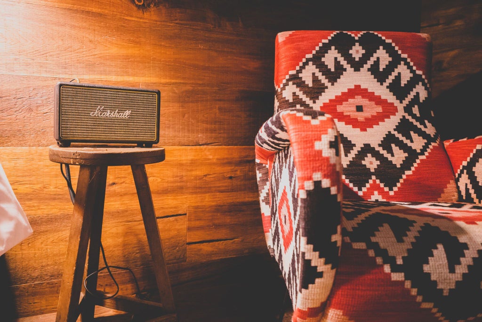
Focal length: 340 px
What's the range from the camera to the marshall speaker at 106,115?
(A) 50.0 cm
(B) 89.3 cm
(B)
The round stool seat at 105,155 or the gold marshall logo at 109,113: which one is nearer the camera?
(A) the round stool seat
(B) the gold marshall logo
(A)
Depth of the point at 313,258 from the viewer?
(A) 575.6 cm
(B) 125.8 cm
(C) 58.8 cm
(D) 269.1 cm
(C)
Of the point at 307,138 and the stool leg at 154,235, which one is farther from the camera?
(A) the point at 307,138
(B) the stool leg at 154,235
(B)
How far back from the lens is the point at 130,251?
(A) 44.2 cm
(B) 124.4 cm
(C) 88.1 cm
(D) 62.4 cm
(B)
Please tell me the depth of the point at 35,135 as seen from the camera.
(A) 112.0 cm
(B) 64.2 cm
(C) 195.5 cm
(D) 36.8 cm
(A)
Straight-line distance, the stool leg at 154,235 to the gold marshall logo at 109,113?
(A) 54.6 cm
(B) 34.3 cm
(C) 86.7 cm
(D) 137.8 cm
(B)
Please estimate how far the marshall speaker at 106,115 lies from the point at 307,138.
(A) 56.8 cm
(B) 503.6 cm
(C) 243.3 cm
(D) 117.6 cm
(A)
